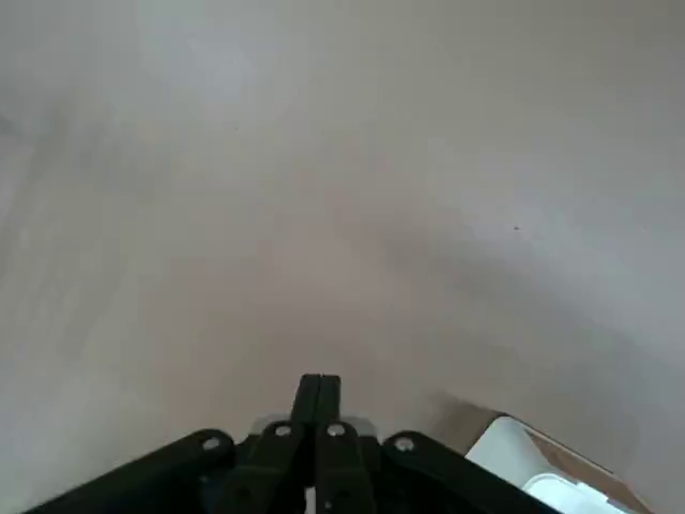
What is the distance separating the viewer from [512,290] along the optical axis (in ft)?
1.464

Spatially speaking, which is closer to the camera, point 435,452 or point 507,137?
point 435,452

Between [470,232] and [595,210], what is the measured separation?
131mm

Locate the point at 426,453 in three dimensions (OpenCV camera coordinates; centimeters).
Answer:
(1.9, 4.5, 9.8)

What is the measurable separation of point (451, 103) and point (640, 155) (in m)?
0.200

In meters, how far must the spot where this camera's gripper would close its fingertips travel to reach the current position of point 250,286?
0.297

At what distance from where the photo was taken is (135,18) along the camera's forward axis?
36.9 cm

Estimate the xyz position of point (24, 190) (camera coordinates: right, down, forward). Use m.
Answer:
(-0.316, -0.072, 0.406)

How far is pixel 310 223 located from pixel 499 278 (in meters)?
0.208

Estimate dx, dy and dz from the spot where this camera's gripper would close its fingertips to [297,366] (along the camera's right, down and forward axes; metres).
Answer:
(-0.045, 0.065, 0.308)

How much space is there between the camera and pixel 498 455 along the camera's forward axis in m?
0.444

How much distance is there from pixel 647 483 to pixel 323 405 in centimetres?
60.0

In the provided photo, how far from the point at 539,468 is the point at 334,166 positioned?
352mm

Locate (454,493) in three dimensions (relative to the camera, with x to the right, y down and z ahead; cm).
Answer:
(2.2, 4.7, 8.4)

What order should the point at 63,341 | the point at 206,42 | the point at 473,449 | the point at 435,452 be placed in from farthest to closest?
the point at 473,449 > the point at 63,341 > the point at 206,42 > the point at 435,452

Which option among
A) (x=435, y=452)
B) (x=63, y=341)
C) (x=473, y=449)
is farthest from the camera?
(x=473, y=449)

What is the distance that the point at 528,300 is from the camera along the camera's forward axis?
450 millimetres

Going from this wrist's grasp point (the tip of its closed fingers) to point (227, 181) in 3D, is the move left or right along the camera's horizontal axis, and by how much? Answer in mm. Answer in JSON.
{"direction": "left", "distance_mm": 107}

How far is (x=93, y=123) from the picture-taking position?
1.284 feet

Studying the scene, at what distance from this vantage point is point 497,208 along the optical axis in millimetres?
422

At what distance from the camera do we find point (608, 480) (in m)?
0.472

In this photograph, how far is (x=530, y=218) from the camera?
1.397 ft

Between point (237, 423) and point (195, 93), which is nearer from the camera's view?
point (195, 93)

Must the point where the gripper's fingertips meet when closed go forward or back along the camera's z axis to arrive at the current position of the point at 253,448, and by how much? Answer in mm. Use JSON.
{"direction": "back", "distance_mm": 54}

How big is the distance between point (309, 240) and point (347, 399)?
0.192 m

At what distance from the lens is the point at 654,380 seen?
1.574 ft
